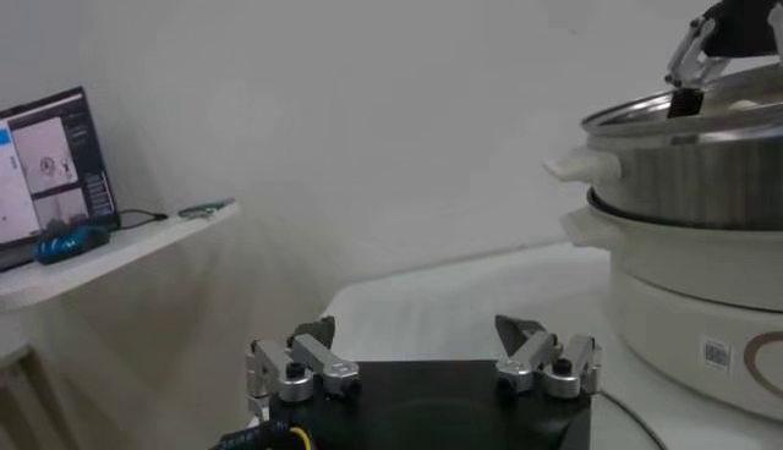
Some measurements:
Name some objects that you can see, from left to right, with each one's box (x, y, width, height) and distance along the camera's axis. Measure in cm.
- black laptop: [0, 88, 119, 182], 74.9 cm
- blue computer mouse: [34, 225, 76, 39], 49.1 cm
- metal steamer pot: [544, 65, 239, 165], 23.8 cm
- white electric cooker: [544, 0, 239, 419], 26.0 cm

